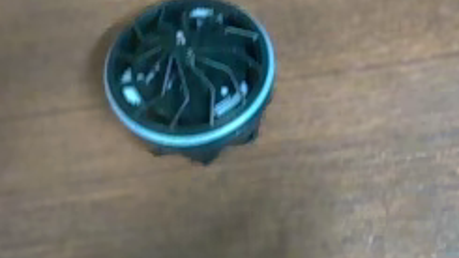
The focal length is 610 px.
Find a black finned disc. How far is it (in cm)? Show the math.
Position in the image: (192, 53)
Endpoints: (107, 58), (270, 91)
Span in pixels = sqrt((270 - 107)^2 + (91 - 58)^2) = 166 px
Actual span: about 5.2 cm
Depth = focal length * actual span / span in pixels = 610 * 5.2 / 166 = 19.1 cm
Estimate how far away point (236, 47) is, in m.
0.189
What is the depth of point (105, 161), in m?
0.196
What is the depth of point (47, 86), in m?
0.210
